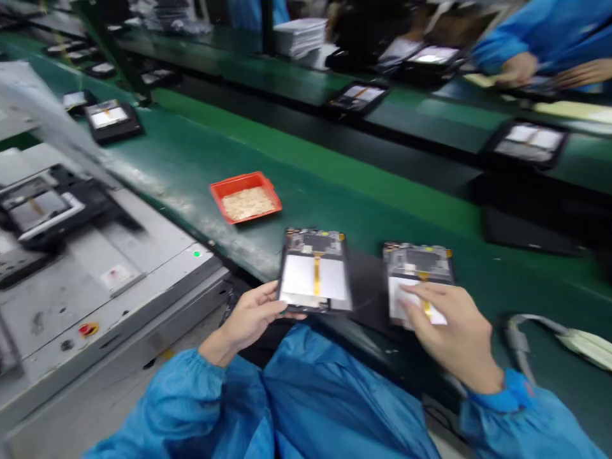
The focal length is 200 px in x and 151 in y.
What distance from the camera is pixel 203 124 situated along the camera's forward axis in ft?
2.08

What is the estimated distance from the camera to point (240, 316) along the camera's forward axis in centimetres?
27.4

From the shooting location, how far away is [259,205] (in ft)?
1.54

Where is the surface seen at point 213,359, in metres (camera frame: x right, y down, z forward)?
(-0.124, 0.231, 0.255)

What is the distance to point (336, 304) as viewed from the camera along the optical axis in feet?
1.08

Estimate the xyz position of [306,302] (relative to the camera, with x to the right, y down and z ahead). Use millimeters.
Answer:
(-2, 148, 319)

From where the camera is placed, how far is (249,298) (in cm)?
30.1

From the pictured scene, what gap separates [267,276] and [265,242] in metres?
0.10

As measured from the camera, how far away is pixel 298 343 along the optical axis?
481 mm

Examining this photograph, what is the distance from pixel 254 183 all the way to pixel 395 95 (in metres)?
0.79

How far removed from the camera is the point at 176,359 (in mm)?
262

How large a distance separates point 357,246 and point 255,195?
0.913 feet

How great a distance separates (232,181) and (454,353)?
0.50m

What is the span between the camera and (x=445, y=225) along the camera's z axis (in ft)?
1.57

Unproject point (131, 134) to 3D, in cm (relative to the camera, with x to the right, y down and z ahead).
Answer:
(-56.7, -41.6, 56.2)

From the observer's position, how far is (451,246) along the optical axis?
1.510 ft

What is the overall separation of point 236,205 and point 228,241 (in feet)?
0.39
